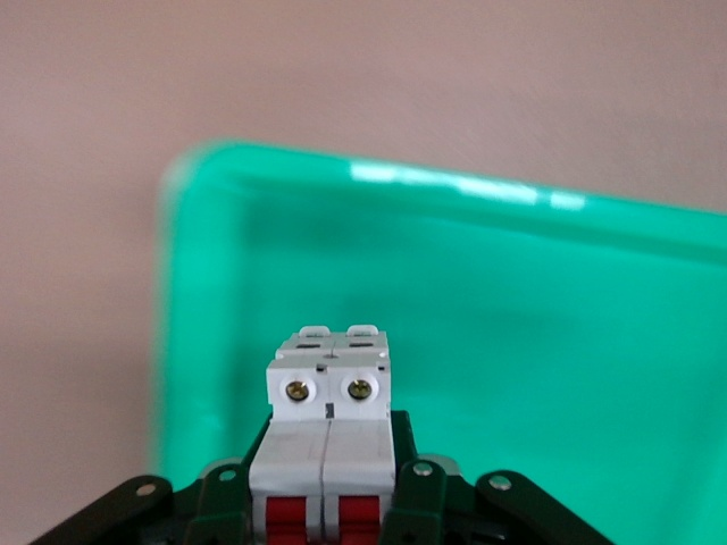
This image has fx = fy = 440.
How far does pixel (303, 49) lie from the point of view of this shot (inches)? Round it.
9 inches
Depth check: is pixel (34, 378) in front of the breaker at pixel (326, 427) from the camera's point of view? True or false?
false
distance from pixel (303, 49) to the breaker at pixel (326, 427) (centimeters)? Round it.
18 centimeters
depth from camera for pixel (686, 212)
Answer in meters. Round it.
0.19 meters
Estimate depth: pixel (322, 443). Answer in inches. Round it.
4 inches
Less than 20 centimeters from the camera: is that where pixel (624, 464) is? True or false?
false
